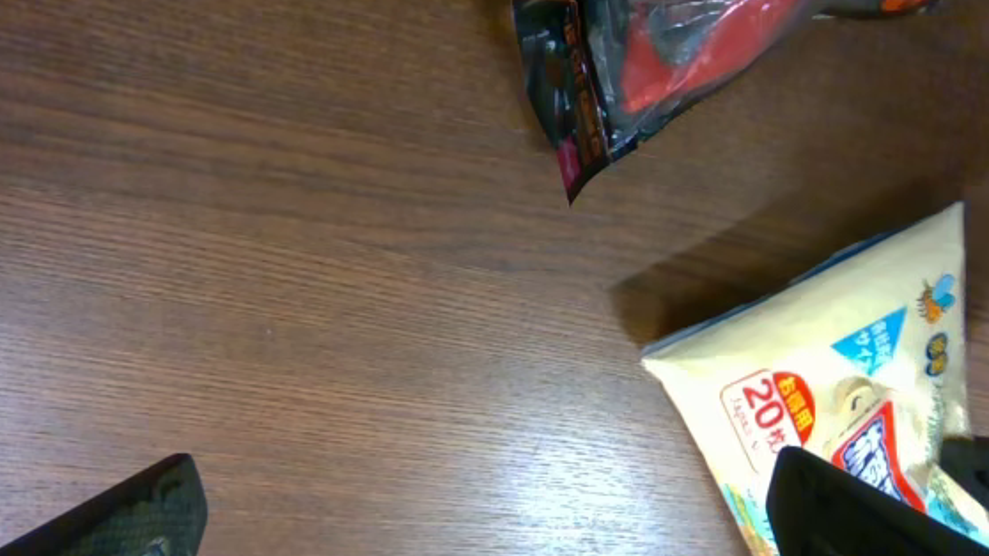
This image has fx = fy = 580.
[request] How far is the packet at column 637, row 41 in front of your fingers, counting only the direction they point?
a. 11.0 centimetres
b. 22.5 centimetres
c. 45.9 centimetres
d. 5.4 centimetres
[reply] a
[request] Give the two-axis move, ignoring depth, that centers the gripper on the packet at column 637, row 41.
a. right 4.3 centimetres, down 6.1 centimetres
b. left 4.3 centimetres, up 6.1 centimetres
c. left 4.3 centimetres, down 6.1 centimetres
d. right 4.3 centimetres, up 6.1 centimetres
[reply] d
